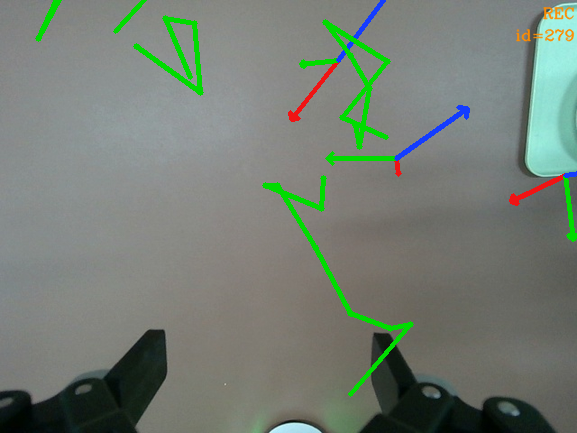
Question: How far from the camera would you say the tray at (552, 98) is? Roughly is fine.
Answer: Around 57 centimeters.

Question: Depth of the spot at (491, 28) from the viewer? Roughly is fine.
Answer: Estimated at 55 centimeters.

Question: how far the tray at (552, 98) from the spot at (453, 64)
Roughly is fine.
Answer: Close to 18 centimeters.

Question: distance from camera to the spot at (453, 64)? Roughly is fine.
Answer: Looks like 57 centimeters.

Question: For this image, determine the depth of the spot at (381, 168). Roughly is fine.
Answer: 60 centimeters, roughly.

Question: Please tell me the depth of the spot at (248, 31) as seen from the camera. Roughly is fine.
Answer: Its depth is about 56 centimeters.

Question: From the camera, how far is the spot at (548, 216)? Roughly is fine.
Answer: 61 centimeters from the camera.

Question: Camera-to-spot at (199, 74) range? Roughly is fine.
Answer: 57 centimeters.

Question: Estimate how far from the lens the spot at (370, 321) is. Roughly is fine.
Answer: Somewhere near 65 centimeters.

